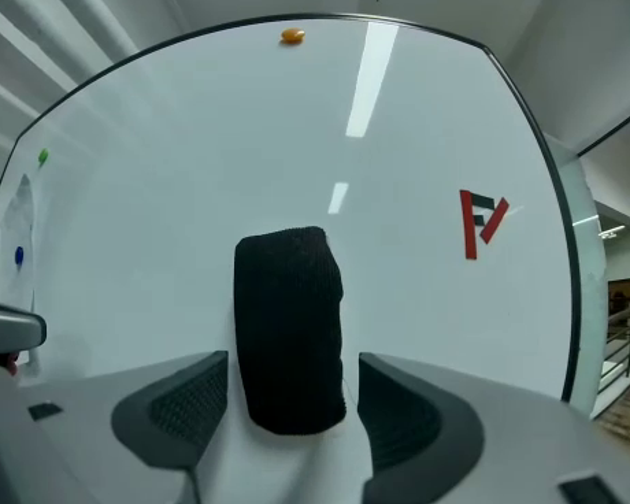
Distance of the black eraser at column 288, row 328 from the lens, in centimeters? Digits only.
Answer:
9.0
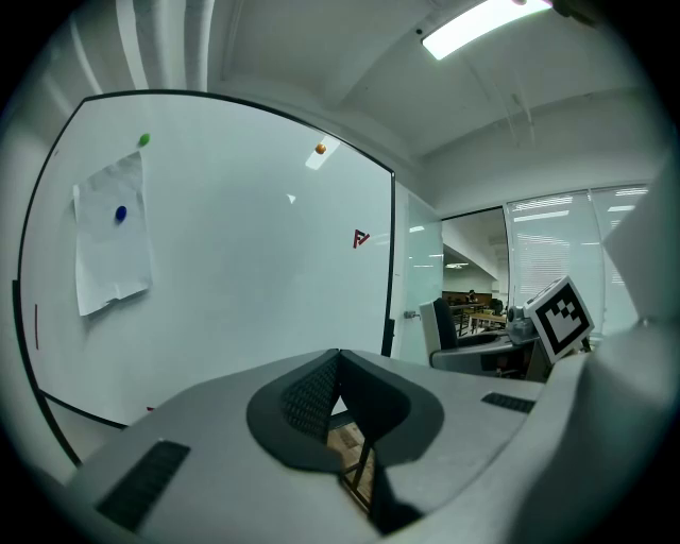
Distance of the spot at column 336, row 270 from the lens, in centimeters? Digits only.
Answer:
42.7
